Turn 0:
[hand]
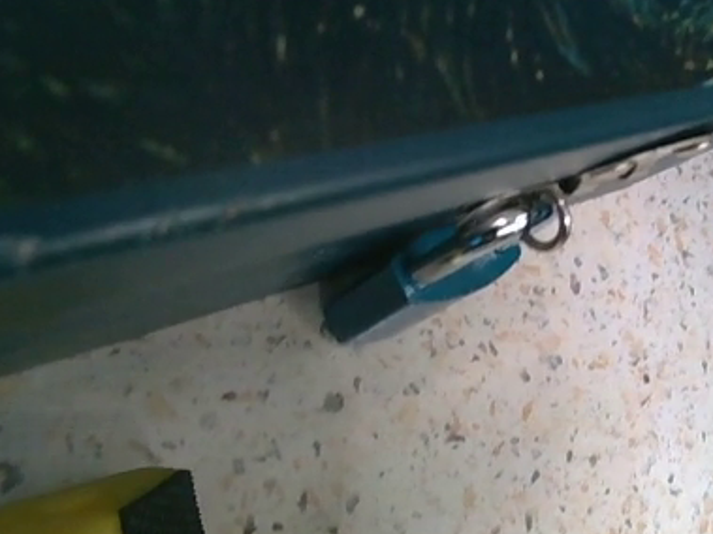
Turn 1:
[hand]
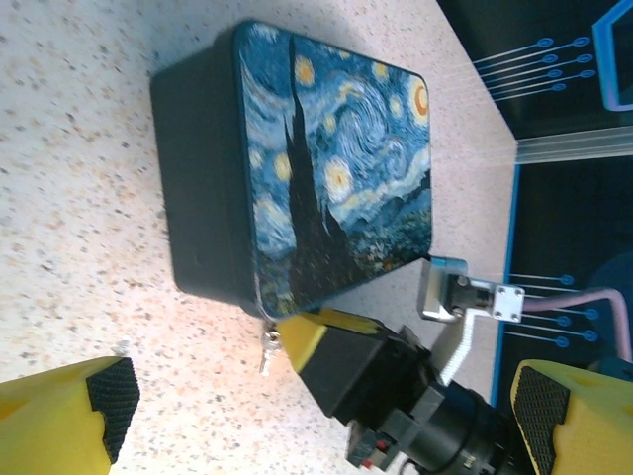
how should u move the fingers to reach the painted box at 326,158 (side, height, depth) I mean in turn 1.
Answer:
Right 0.1 inches, up 0.8 inches, forward 4.8 inches.
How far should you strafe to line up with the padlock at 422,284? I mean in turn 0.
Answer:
Left 0.3 inches.
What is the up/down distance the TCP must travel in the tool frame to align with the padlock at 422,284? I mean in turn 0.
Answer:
Up 0.9 inches.
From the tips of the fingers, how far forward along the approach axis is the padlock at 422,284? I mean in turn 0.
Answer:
Approx. 0.7 inches.
